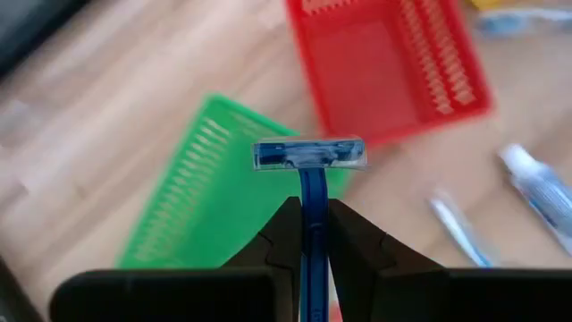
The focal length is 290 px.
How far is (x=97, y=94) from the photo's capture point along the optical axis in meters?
0.273

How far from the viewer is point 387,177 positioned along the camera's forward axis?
23.9 centimetres

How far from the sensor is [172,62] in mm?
270

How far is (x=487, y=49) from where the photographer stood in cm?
24.4

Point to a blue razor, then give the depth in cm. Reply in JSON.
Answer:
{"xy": [307, 170], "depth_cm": 9.4}

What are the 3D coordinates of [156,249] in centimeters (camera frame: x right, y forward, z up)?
(-10.0, 21.9, -6.5)

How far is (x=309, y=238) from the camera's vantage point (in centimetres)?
9.1

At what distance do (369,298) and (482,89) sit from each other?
0.612 feet

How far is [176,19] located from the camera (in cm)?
27.5

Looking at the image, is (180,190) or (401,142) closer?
(180,190)

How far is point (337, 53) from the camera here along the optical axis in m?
0.253

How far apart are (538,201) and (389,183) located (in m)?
0.108

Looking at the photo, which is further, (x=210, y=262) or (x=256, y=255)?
(x=210, y=262)

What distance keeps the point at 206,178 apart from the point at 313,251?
163 millimetres

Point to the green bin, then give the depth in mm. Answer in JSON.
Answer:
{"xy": [205, 193], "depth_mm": 241}

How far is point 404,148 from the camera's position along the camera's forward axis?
24.1 centimetres

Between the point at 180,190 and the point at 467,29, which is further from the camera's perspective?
the point at 467,29

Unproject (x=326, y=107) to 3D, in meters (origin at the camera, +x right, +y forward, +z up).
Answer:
(0.032, 0.244, 0.047)

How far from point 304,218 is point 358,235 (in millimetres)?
22
